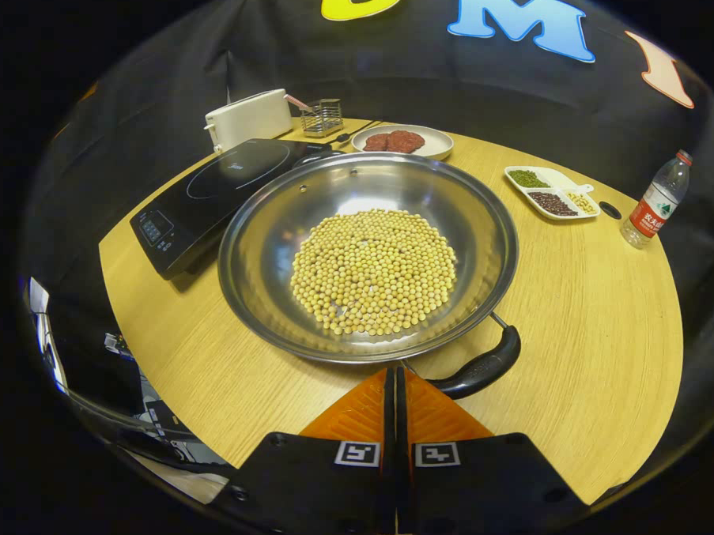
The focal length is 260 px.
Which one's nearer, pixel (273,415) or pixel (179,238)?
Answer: Pixel (273,415).
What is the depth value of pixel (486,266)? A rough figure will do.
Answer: Approx. 20 cm.
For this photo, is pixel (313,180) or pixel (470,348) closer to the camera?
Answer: Pixel (470,348).
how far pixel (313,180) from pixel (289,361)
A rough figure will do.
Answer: Approx. 23 cm.
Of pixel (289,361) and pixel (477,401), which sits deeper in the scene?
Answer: Pixel (289,361).
